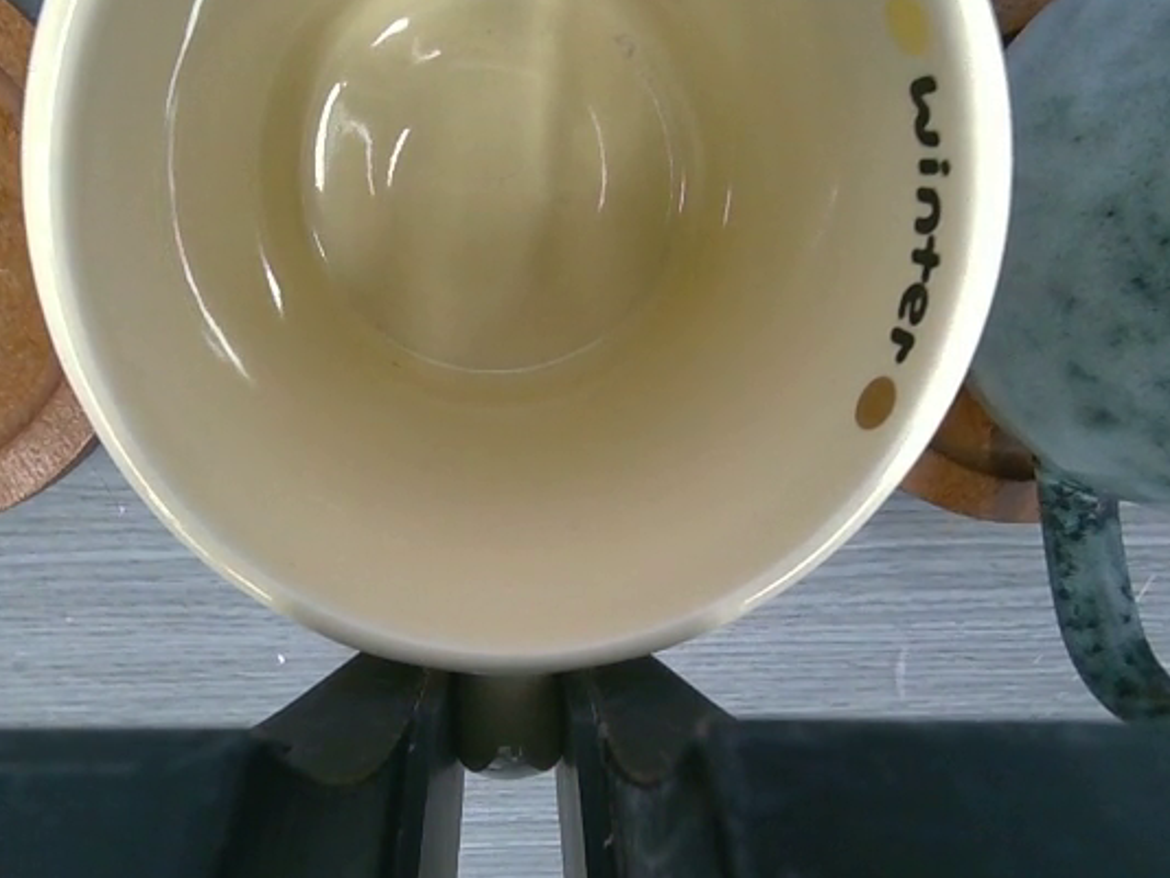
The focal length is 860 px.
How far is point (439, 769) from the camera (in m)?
0.084
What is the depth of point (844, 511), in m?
0.087
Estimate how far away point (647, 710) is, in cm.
8.6
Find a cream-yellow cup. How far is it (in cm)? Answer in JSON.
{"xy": [513, 301], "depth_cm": 14.8}
